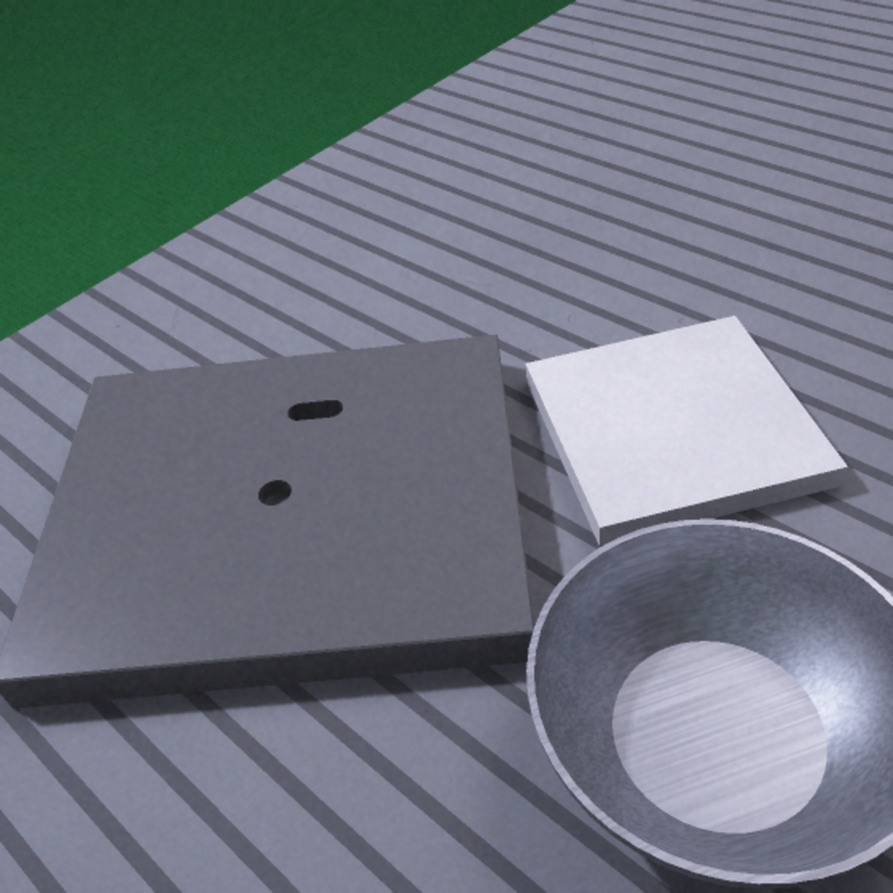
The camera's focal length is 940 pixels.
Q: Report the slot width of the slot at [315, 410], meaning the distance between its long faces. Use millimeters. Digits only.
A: 8
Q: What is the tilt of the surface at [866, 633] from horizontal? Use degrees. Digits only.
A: 59
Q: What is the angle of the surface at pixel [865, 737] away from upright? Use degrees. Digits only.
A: 48
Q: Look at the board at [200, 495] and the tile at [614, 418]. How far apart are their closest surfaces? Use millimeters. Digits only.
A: 8
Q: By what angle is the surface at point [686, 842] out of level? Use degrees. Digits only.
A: 42
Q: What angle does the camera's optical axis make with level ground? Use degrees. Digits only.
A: 45
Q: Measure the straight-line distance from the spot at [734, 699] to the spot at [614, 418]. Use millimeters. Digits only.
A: 94
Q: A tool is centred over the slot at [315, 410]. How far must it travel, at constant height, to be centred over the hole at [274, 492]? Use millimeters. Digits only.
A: 34
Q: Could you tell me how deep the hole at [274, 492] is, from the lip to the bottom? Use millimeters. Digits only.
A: 5
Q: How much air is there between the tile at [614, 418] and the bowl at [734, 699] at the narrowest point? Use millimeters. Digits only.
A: 24
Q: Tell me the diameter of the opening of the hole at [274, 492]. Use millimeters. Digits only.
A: 10
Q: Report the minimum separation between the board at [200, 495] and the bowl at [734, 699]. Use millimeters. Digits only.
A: 8
